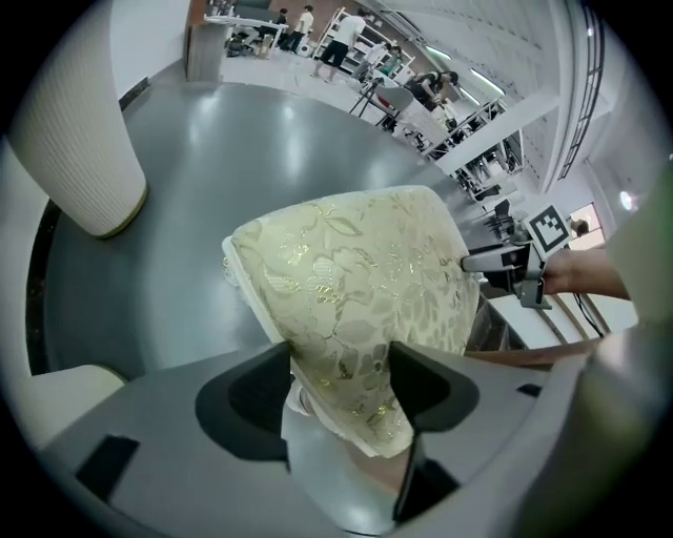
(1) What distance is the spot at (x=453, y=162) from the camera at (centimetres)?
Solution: 176.9
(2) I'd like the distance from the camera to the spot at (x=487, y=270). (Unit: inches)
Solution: 8.4
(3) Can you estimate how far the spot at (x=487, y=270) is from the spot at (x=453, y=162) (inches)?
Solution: 103.2
